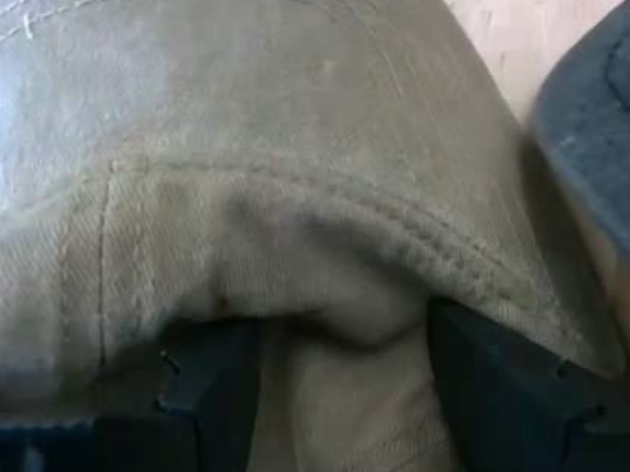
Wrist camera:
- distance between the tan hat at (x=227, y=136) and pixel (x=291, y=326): 4.1 cm
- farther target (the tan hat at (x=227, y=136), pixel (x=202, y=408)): the tan hat at (x=227, y=136)
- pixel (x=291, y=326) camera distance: 10.3 cm
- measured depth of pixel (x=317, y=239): 9.0 cm
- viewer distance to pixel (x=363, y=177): 9.3 cm
